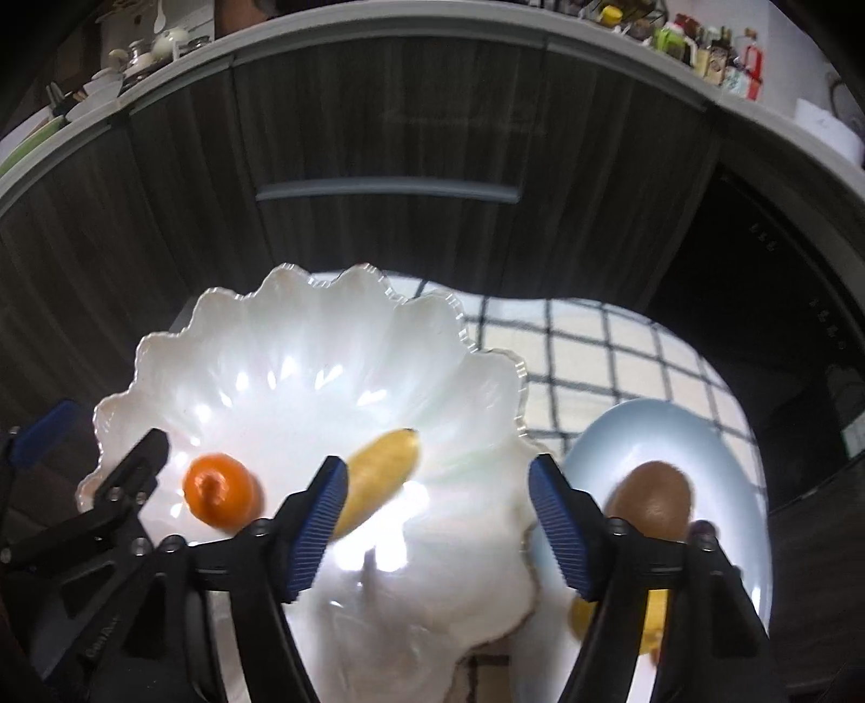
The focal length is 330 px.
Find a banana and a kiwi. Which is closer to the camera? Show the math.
Banana: at (385, 462), depth ≈ 18.3 cm
Kiwi: at (653, 496), depth ≈ 15.4 cm
Depths: 15.4 < 18.3
Answer: kiwi
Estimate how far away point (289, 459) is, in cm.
20.6
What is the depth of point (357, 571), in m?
0.166
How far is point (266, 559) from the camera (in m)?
0.061
